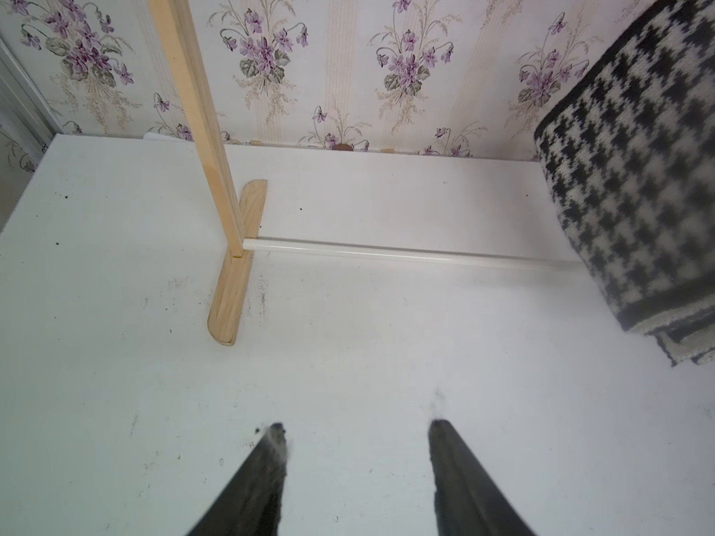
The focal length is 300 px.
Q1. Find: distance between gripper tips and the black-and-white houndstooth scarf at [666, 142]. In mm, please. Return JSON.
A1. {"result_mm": 295}

